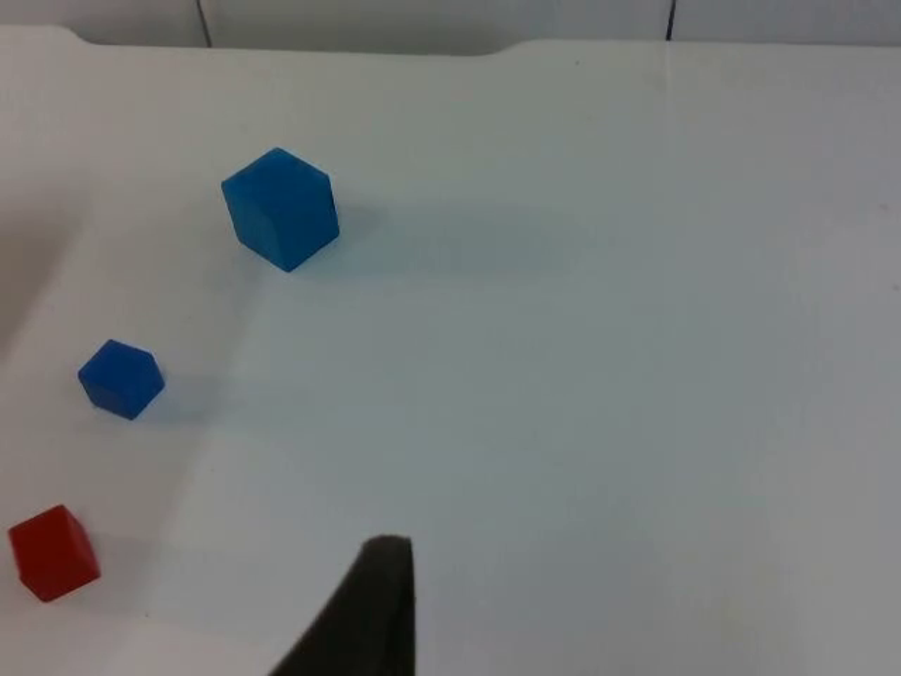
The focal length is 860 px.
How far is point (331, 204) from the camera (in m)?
0.559
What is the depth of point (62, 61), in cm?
73.0
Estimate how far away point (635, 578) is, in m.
0.414
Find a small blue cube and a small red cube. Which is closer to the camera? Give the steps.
Small blue cube: at (121, 378), depth ~ 47.4 cm
Small red cube: at (55, 554), depth ~ 40.4 cm
Comparison: 40.4 < 47.4
Closer: small red cube
